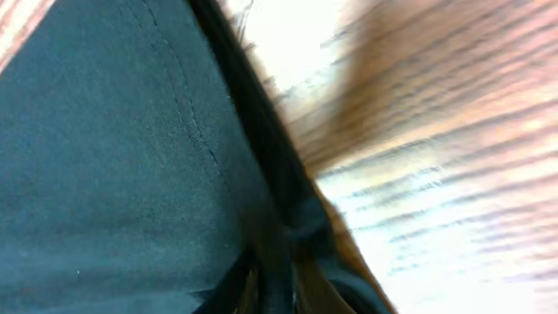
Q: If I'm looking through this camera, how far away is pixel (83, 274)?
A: 158 mm
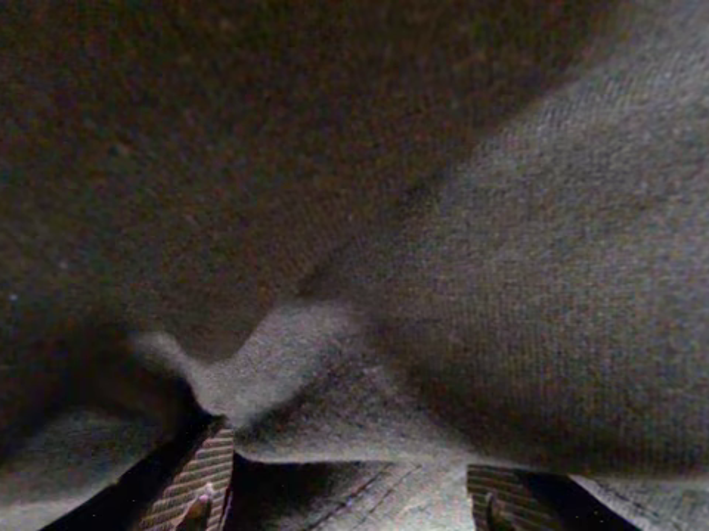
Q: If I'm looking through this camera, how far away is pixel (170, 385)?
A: 88 mm
